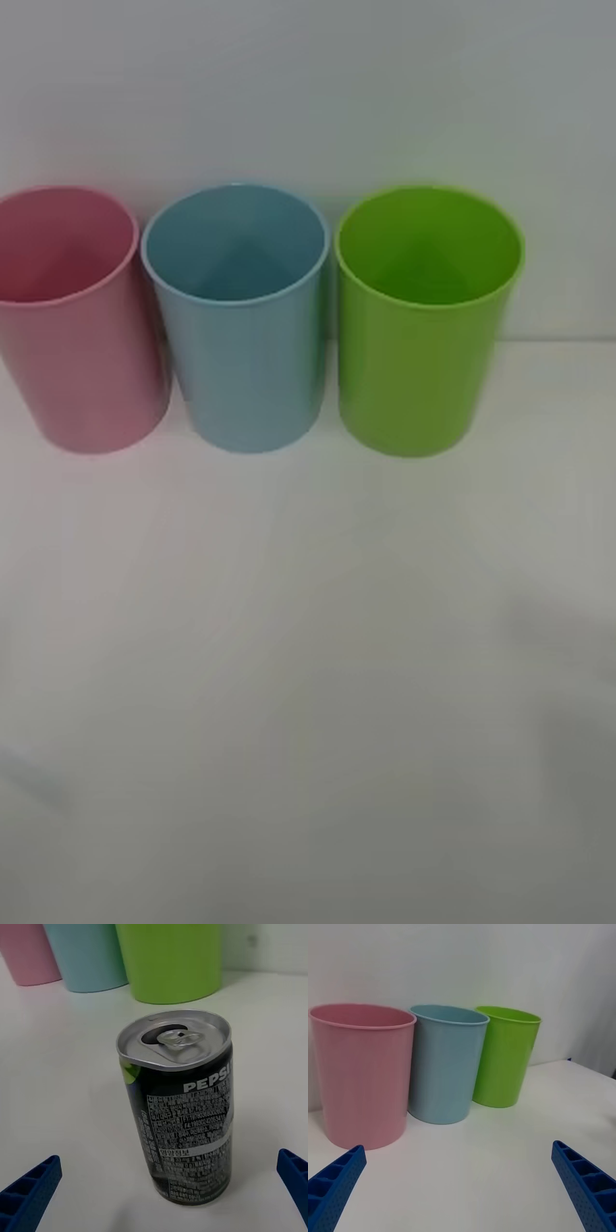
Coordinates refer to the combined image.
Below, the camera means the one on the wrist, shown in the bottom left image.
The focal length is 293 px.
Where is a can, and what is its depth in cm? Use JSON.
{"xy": [179, 1105], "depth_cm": 12.5}
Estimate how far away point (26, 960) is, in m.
0.564
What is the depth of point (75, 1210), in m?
0.179
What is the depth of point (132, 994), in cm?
46.4
